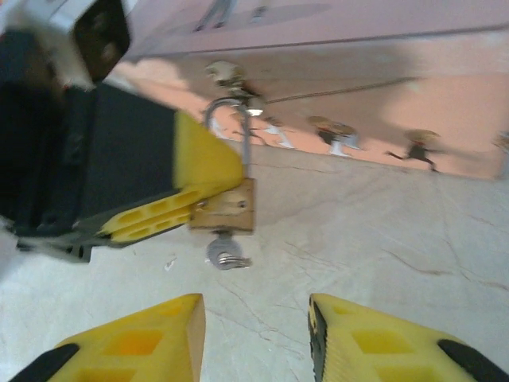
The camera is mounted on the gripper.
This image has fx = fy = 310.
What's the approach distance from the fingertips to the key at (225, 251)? 5.4 centimeters
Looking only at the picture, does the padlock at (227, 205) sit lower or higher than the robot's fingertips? higher
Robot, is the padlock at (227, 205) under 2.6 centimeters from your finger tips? no
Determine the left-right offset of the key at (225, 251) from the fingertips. left 1.4 centimeters
